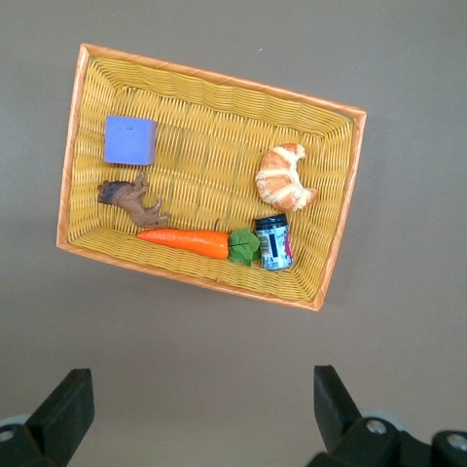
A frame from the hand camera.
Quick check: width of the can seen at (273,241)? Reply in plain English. Probably around 4.2 cm.
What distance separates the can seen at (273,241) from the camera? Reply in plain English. Close to 53.9 cm.
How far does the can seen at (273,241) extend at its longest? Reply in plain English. Approximately 7.7 cm.
